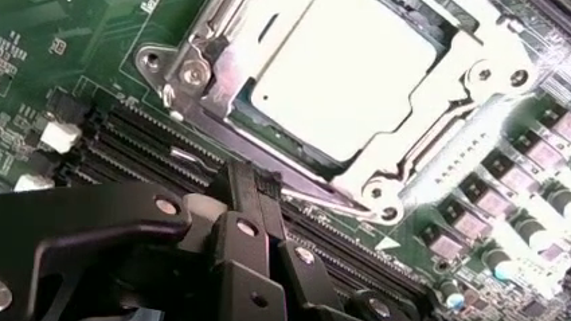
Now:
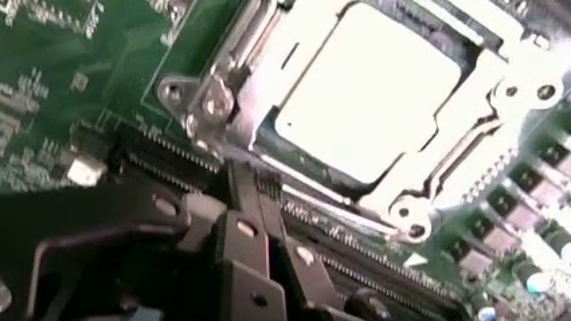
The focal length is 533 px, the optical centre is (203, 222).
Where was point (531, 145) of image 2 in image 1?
[503, 131]
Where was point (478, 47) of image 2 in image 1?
[455, 29]
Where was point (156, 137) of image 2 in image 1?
[133, 106]
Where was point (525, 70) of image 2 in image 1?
[500, 54]
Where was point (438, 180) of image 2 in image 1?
[412, 163]
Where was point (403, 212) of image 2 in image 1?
[376, 194]
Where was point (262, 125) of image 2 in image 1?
[238, 97]
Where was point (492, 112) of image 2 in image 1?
[466, 95]
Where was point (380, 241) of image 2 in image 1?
[353, 222]
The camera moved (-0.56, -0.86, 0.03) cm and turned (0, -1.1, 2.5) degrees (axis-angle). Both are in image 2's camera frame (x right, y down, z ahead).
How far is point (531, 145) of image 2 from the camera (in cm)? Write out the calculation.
Same point in image 1: (503, 131)
Lens distortion: small
Corrected for the turn = (503, 131) rotated by (0, 1.1, -2.5) degrees = (512, 117)
Shift in y = 117 - 145 = -28 px
Pixels from centre = 117 - 222 = -105 px
Depth = (focal length × move down - pixels from centre × move ahead) / shift = (533 × (-0.86) - (-105) × 0.03) / (-28) = (-458.38 - (-3.15)) / (-28) = -455.23 / (-28) = 16.3 cm
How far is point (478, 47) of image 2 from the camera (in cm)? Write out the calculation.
Same point in image 1: (455, 29)
Lens distortion: small
Corrected for the turn = (455, 29) rotated by (0, 1.1, -2.5) degrees = (459, 16)
Shift in y = 16 - 47 = -31 px
Pixels from centre = 16 - 222 = -206 px
Depth = (focal length × move down - pixels from centre × move ahead) / shift = (533 × (-0.86) - (-206) × 0.03) / (-31) = (-458.38 - (-6.18)) / (-31) = -452.2 / (-31) = 14.6 cm
